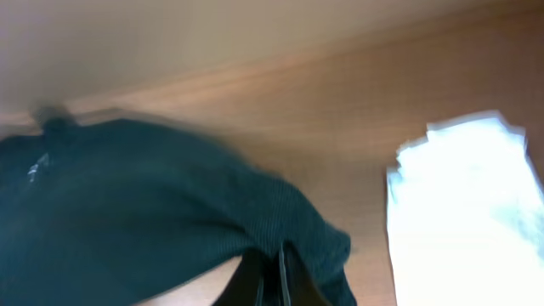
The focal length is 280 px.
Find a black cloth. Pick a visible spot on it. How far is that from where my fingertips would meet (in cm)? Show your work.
Where the fingertips would meet: at (268, 253), depth ≈ 9.5 cm
Black cloth: at (134, 204), depth ≈ 40.0 cm
Ahead = object depth - fingertip depth = 40.0 - 9.5 = 30.5 cm
Right of the fingertips ≈ -19.6 cm
Down from the fingertips ≈ 4.1 cm
Total distance = √(ahead² + right² + down²) = √(30.5² + (-19.6)² + 4.1²) = 36.5 cm
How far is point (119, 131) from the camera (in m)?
0.436
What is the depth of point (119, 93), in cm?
45.6
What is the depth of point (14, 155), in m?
0.451
